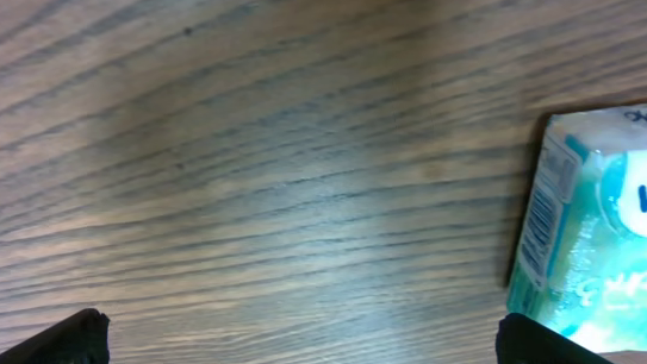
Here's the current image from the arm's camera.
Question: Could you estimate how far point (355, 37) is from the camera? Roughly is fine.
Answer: 10 centimeters.

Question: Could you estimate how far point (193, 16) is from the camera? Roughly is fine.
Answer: 9 centimeters.

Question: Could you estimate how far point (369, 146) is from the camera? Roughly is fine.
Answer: 11 centimeters.

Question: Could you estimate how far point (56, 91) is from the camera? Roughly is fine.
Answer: 10 centimeters.

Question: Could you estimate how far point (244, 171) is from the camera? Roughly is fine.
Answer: 12 centimeters.

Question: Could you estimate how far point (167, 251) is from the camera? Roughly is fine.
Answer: 13 centimeters.

